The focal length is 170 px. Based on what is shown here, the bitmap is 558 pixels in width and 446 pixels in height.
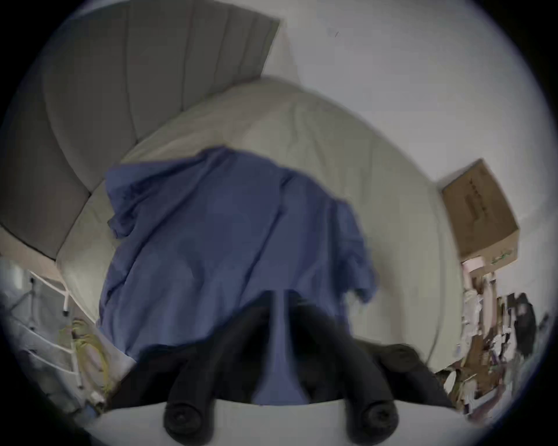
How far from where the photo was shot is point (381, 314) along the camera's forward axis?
25.3 cm

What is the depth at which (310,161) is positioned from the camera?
1.134 feet

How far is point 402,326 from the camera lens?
0.842ft

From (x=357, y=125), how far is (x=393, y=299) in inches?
26.00

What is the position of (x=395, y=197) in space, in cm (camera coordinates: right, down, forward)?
(36.0, -8.1, 42.7)

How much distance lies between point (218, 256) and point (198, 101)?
41.1cm

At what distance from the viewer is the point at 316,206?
288 millimetres

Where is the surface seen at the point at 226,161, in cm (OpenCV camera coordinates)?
(-9.3, -11.0, 27.2)

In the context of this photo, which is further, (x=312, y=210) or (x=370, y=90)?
(x=370, y=90)

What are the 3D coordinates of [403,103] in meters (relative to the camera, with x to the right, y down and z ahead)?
(0.688, -0.667, 0.579)

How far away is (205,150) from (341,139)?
39.4 centimetres

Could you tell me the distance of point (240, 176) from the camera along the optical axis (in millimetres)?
266

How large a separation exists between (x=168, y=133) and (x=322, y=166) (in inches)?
13.76

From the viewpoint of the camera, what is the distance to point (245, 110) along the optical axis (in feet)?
1.177

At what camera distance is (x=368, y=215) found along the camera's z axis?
34.1 centimetres

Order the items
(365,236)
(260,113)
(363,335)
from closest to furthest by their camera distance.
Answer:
(363,335), (365,236), (260,113)

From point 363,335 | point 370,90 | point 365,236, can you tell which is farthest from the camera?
point 370,90

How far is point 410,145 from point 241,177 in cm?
110.0

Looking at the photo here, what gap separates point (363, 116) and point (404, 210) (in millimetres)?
675

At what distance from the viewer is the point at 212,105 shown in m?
0.332

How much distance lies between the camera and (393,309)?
0.266 m

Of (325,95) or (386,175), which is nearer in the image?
(386,175)

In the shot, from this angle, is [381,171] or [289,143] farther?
[381,171]
